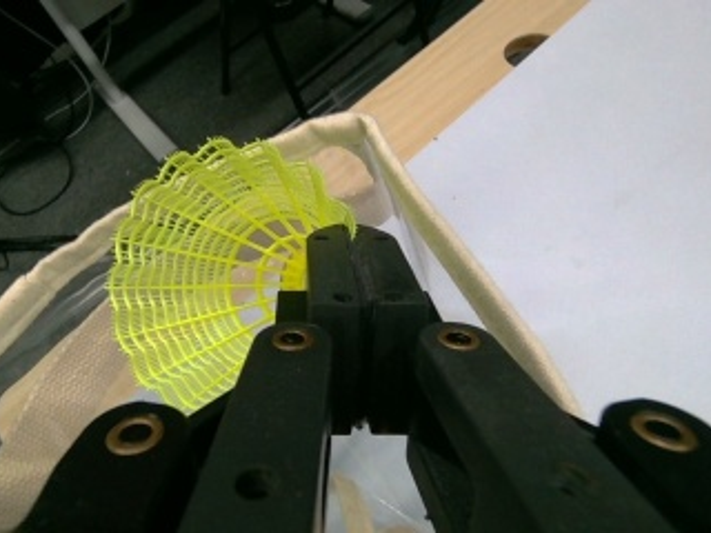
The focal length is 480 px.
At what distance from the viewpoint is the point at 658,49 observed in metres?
0.40

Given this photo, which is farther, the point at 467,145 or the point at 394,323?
the point at 467,145

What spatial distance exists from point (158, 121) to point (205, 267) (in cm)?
146.7

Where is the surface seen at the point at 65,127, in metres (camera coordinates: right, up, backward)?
(-0.944, 0.452, -1.486)

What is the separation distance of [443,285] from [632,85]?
22.6 centimetres

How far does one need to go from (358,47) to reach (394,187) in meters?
1.45

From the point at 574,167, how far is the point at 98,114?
1571 millimetres

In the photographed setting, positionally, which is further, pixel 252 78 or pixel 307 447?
pixel 252 78

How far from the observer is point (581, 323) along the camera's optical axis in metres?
0.30

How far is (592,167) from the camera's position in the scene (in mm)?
358

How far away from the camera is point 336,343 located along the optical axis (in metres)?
0.09

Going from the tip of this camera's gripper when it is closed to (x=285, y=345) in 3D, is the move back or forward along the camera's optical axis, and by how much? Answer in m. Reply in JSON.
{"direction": "back", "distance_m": 0.036}

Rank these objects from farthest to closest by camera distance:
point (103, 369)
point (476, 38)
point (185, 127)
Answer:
point (185, 127)
point (476, 38)
point (103, 369)

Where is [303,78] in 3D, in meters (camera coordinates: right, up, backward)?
(-0.158, 0.556, -1.417)

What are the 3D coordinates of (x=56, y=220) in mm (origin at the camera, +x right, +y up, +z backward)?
(-854, 130, -1304)

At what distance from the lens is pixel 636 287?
311mm

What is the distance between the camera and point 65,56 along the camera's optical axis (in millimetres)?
1531

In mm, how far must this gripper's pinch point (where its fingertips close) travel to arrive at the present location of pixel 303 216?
63

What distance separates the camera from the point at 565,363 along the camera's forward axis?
294mm

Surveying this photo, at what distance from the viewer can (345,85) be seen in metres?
1.37

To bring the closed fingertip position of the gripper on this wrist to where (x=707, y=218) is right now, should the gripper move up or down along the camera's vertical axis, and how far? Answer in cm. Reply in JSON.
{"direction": "up", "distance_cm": 3.3}

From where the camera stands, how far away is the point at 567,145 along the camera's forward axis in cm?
37.1

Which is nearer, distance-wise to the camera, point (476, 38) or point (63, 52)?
point (476, 38)

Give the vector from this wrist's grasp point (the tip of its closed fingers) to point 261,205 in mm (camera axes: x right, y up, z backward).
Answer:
(-33, 23, -52)

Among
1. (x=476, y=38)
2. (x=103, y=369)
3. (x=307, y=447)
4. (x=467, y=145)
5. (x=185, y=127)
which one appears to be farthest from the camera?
(x=185, y=127)

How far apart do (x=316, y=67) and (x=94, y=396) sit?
1.41 meters

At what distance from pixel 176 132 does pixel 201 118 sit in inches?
3.29
